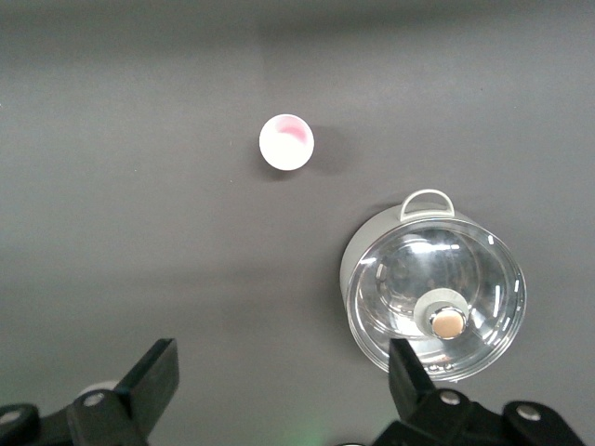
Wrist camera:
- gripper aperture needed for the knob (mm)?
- 42 mm.
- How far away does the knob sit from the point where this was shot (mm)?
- 433 mm.
